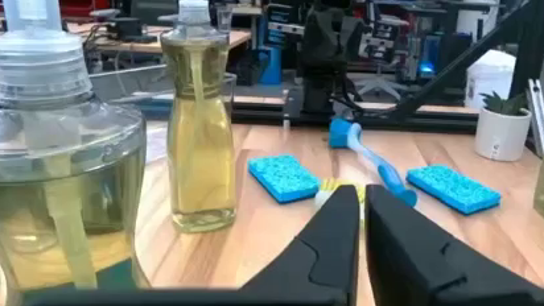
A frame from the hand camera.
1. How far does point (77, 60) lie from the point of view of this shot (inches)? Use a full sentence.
The depth of point (77, 60) is 5.8 in.
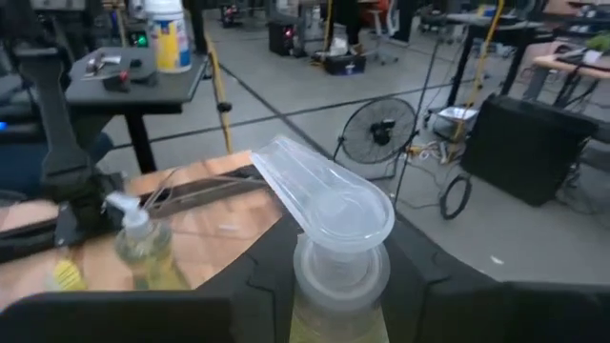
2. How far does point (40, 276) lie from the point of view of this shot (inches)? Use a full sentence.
The depth of point (40, 276) is 21.1 in.
